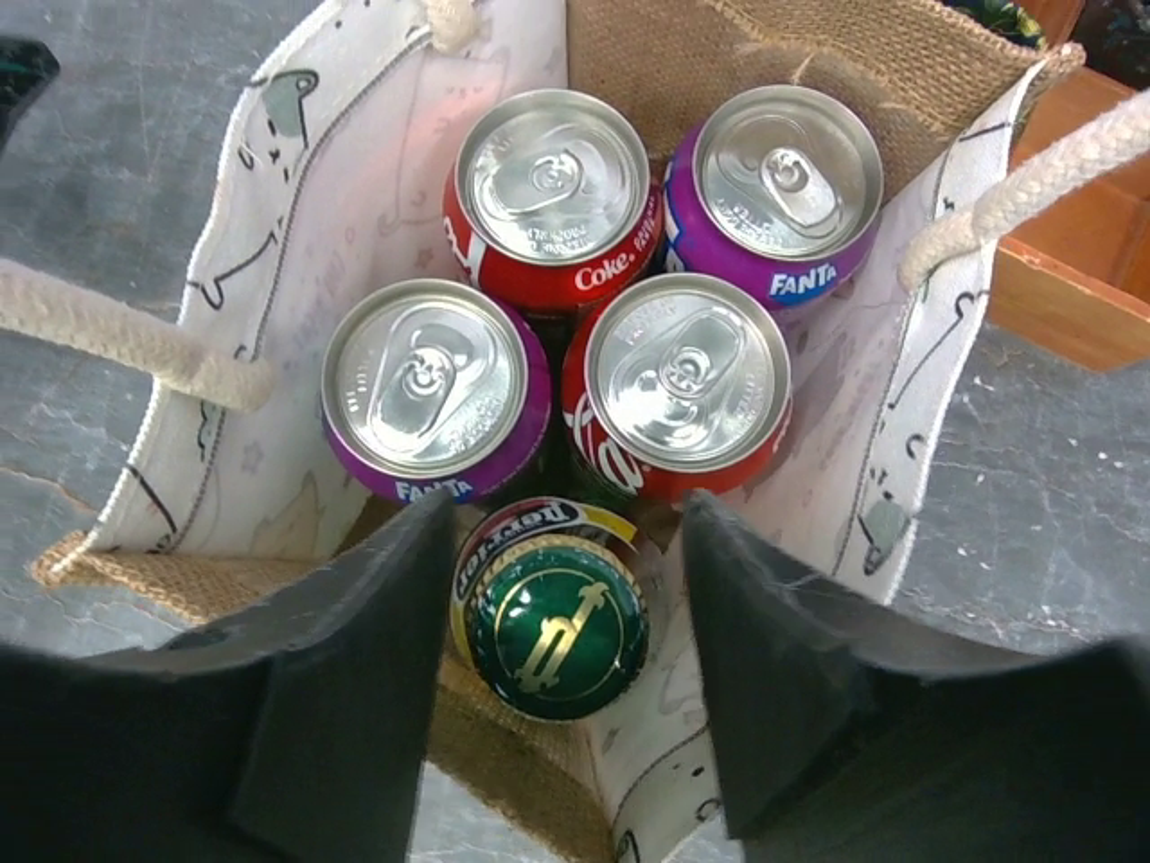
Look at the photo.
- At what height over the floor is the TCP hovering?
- Roughly 140 mm
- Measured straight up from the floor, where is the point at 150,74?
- Roughly 0 mm
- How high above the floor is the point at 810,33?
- Roughly 128 mm
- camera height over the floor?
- Roughly 290 mm
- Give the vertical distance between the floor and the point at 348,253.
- Roughly 108 mm
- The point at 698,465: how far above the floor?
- Roughly 113 mm
